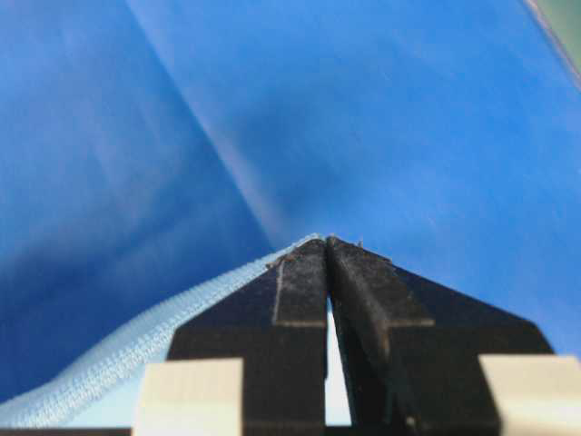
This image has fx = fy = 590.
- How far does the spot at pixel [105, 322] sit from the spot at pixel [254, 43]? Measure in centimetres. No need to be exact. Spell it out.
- fourteen centimetres
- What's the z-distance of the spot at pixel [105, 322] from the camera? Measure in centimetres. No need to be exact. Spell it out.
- twenty-five centimetres
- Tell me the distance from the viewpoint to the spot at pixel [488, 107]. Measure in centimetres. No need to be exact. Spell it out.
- twenty-eight centimetres
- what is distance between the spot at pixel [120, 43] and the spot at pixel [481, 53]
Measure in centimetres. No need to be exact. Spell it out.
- seventeen centimetres
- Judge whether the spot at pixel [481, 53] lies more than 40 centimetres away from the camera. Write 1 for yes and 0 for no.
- 0
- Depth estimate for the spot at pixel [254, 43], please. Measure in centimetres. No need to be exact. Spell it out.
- twenty-seven centimetres
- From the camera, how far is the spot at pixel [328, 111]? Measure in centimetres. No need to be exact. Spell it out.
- twenty-seven centimetres
